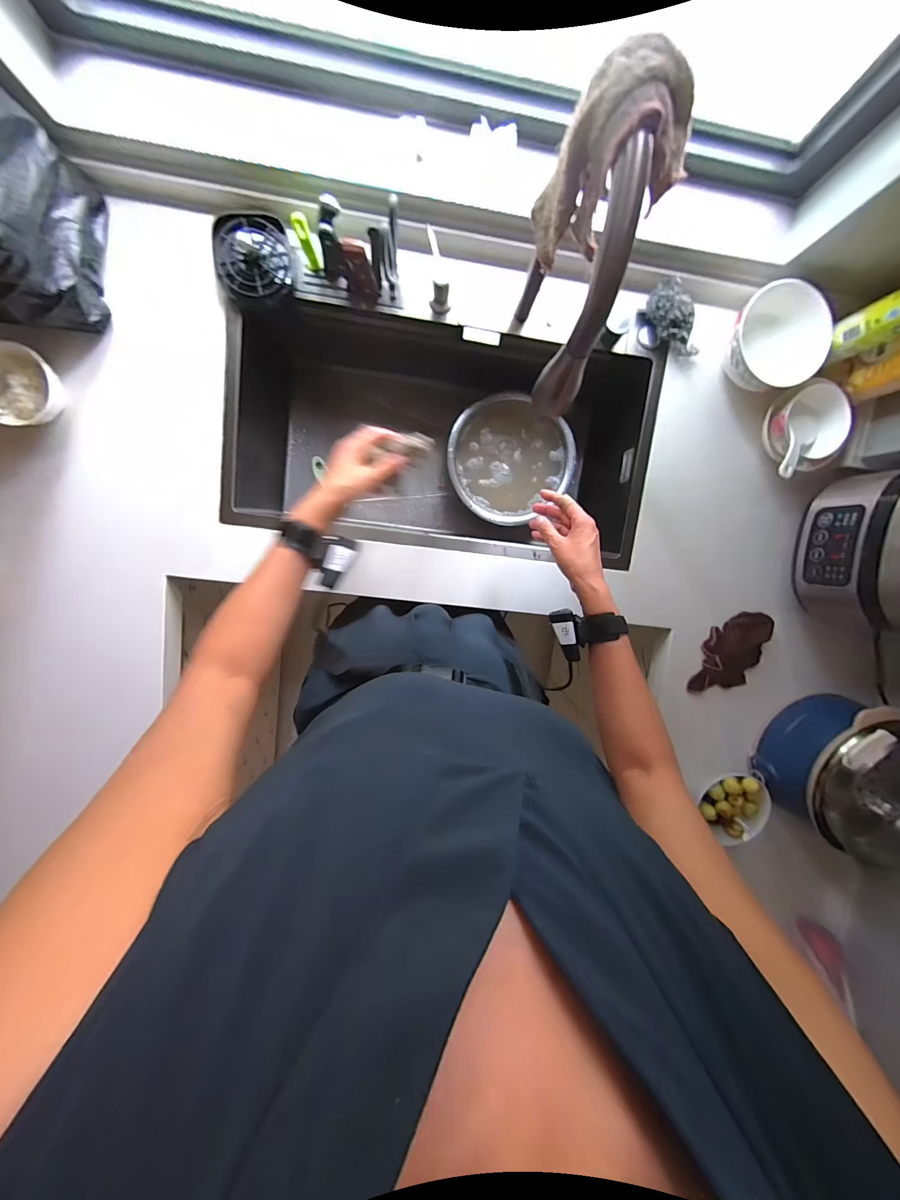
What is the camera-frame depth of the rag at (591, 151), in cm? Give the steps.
Edges: (651, 32), (548, 270)
True size across the line of sight ≈ 22.5 cm
Size in the image = √((651 - 548)² + (270 - 32)²) = 259 px
Focal length ≈ 380 px
Depth = focal length × true size / size in the image = 380 × 22.5 / 259 = 33.0 cm
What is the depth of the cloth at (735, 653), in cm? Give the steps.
Edges: (742, 612), (702, 694)
True size across the line of sight ≈ 18.0 cm
Size in the image = √((742 - 702)² + (694 - 612)²) = 91 px
Depth = focal length × true size / size in the image = 380 × 18.0 / 91 = 75.2 cm
